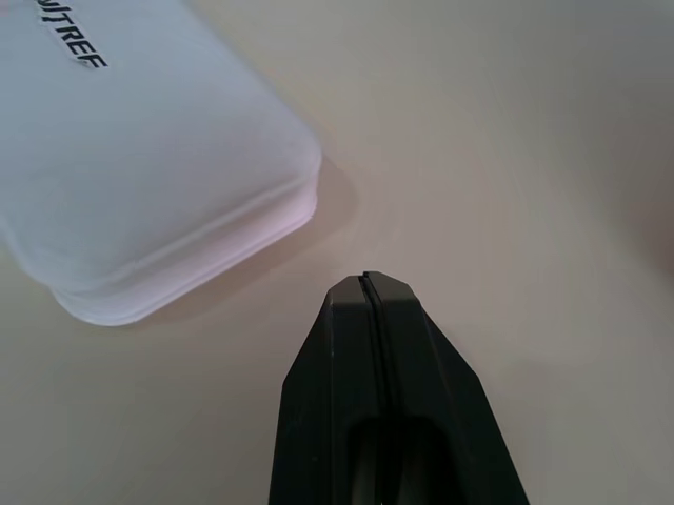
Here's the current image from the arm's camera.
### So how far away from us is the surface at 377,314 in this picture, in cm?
7.0 cm.

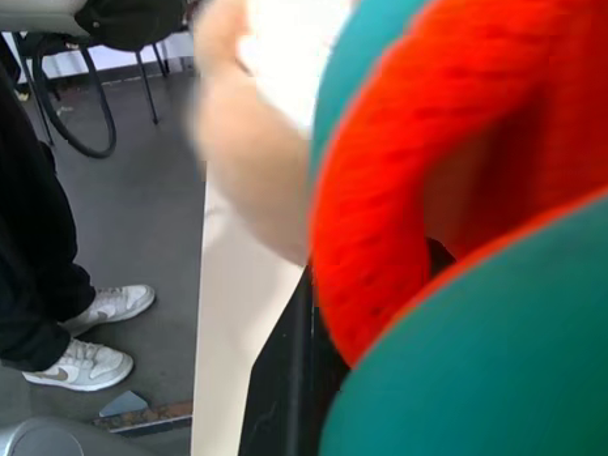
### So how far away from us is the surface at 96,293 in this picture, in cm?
107.4 cm.

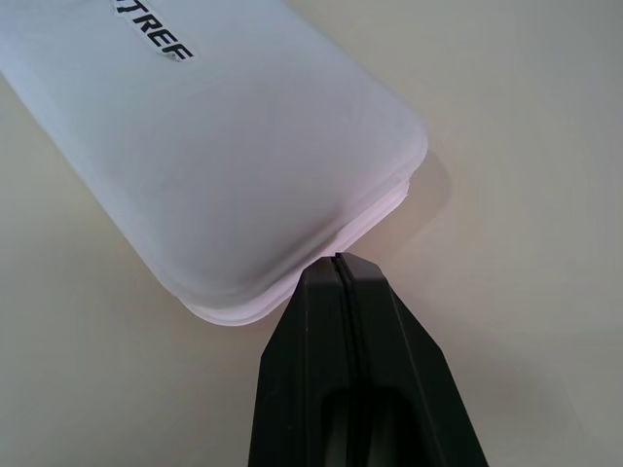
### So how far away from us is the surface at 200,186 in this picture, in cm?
9.1 cm.

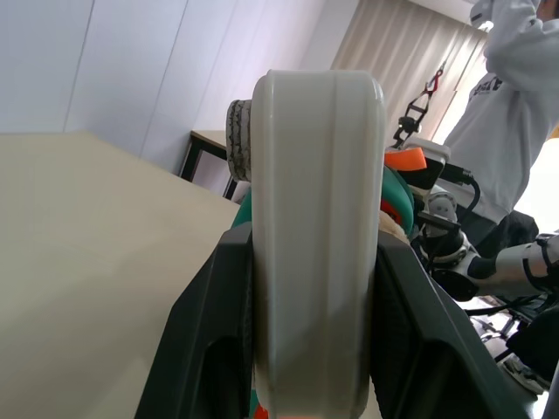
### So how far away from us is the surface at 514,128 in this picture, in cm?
102.5 cm.

